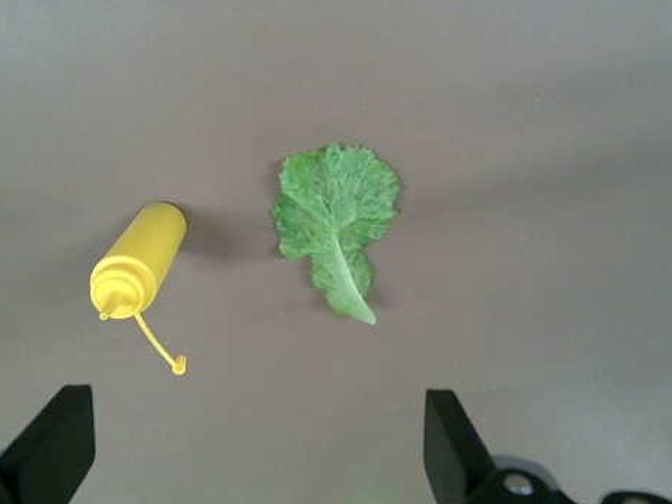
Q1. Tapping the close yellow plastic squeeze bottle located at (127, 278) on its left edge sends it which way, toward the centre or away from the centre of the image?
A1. toward the centre

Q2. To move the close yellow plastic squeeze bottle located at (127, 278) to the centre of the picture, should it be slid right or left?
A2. right

